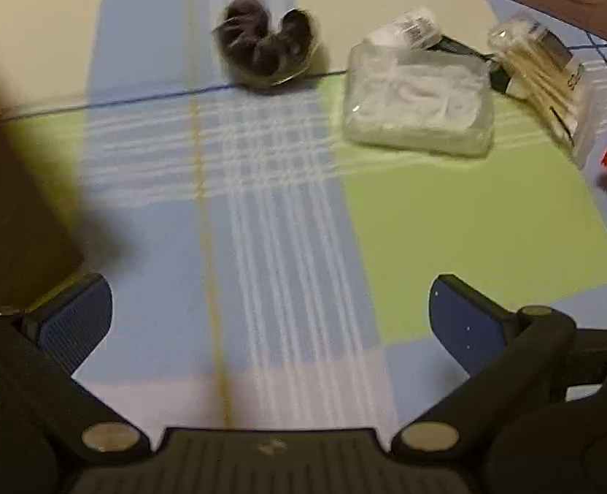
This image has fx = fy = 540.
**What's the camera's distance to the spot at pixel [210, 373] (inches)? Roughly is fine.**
10 in

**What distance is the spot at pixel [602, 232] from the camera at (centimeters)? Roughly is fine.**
29 cm

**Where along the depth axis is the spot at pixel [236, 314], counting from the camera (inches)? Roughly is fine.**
10 in

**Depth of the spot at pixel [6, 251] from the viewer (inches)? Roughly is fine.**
8 in

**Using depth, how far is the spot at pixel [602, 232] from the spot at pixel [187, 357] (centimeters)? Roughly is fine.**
24 cm

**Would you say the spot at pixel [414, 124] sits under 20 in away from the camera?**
yes

